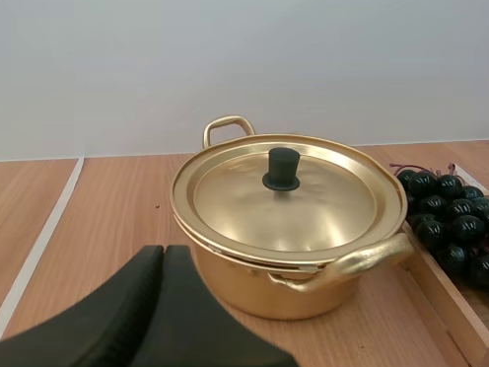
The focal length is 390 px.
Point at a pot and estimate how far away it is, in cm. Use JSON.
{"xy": [279, 280], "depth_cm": 22.8}
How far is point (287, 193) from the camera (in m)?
0.272
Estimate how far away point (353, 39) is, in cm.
43.3
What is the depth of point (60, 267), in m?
0.325
